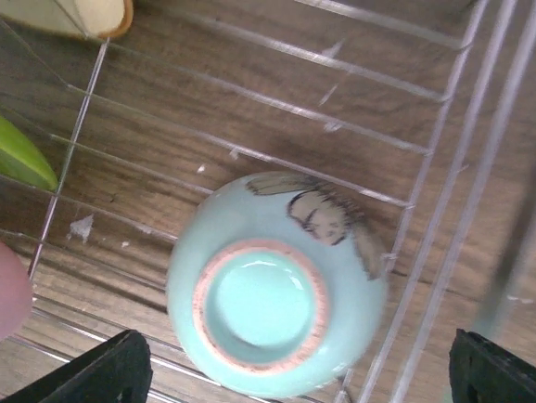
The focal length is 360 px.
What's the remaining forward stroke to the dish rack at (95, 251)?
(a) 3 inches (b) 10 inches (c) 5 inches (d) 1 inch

(c)

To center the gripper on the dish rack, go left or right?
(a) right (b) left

(b)

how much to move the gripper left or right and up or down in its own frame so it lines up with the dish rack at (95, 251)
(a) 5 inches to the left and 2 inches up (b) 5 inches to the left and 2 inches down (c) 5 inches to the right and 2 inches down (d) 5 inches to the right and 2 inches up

(b)

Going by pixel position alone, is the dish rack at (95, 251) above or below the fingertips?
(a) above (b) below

(a)

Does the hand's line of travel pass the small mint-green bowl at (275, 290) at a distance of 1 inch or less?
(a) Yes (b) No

(a)

